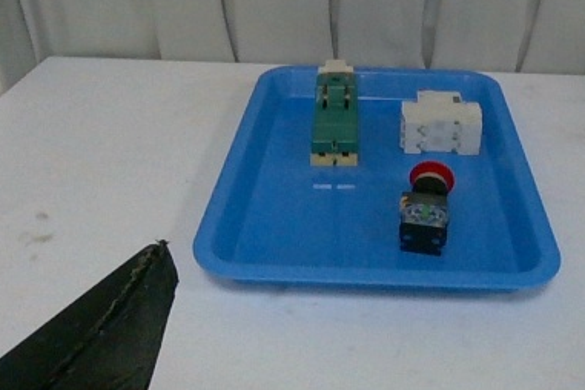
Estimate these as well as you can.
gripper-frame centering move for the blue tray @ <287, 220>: 65 mm left / 254 mm down
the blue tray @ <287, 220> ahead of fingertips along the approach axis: 320 mm
